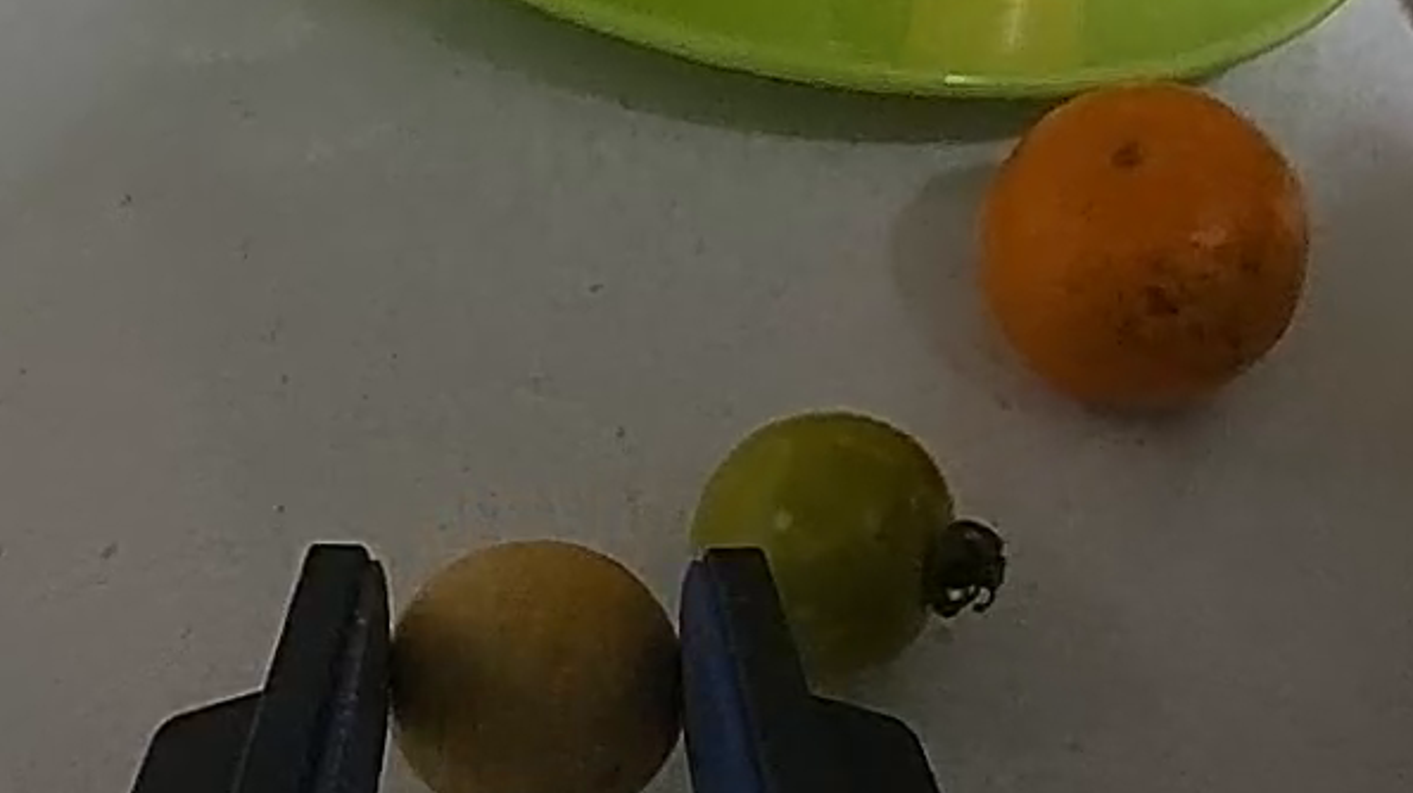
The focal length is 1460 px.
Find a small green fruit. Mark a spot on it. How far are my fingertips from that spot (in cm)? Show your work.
Where the fingertips would meet: pixel (529, 597), depth ≈ 13.1 cm
Small green fruit: pixel (820, 528), depth ≈ 14.2 cm
Forward = object depth − fingertip depth = 14.2 − 13.1 = 1.1 cm
Right of the fingertips ≈ 2.9 cm
Down from the fingertips ≈ -0.4 cm
Distance = √(forward² + right² + down²) = √(1.1² + 2.9² + (-0.4)²) = 3.1 cm
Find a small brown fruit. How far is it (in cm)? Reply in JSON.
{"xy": [537, 675], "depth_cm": 11.1}
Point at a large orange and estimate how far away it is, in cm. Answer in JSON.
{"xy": [1133, 236], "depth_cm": 15.9}
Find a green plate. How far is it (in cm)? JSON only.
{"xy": [1238, 8], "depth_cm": 21.4}
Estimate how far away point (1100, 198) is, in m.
0.162
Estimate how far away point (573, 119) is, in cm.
21.7
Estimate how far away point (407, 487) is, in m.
0.171
